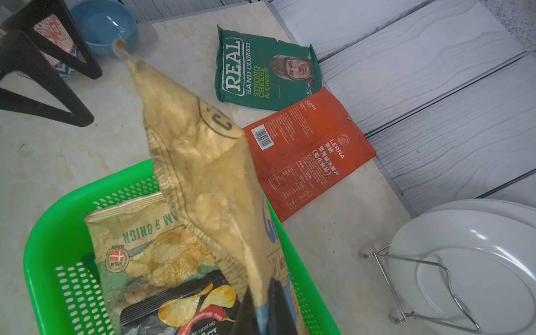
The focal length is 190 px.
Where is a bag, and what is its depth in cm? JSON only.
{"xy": [268, 70], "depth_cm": 44.2}
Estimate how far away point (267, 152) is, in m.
0.39
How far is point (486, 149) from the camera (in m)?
0.30
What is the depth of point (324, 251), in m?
0.36
